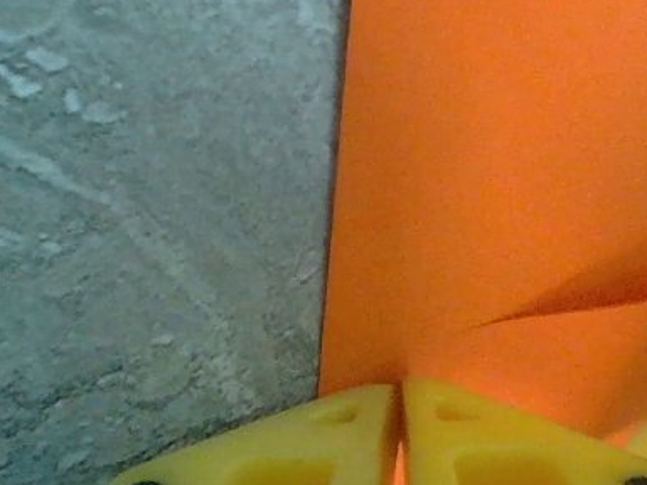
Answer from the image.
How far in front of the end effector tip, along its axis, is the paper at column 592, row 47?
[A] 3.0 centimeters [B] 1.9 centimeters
B
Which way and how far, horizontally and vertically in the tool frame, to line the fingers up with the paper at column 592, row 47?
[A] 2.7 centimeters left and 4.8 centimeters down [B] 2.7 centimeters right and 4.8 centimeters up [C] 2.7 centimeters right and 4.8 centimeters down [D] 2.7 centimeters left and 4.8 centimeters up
B
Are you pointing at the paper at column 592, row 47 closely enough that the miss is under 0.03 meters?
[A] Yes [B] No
B
